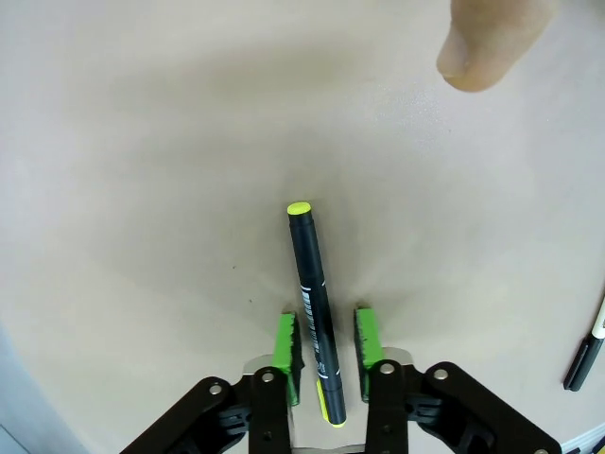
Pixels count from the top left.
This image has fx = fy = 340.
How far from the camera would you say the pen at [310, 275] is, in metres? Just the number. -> 0.139
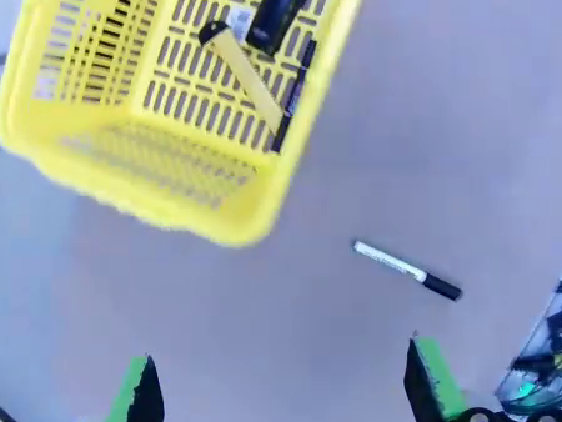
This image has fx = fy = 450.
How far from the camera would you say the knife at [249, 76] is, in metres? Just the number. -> 0.467
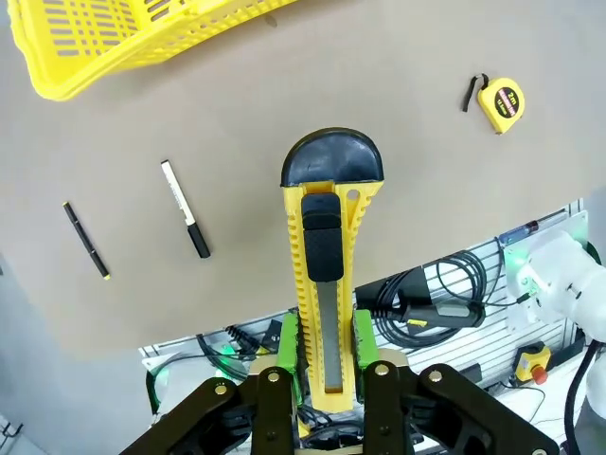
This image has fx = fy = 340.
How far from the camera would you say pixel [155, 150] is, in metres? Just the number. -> 0.396
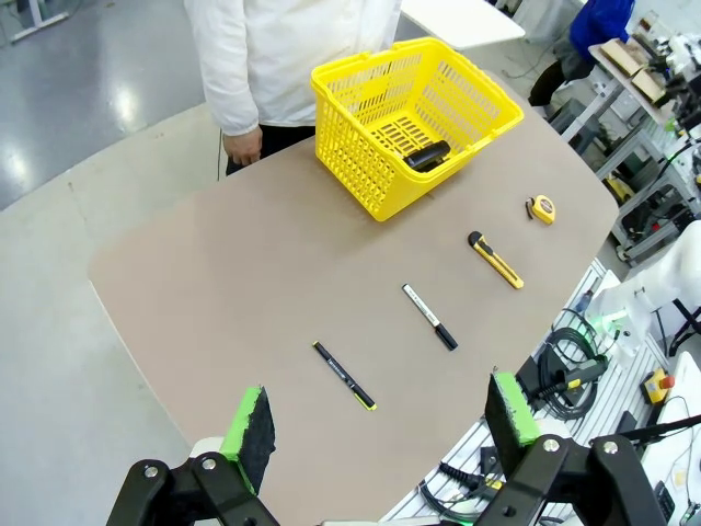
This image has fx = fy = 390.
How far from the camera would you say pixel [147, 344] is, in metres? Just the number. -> 0.523
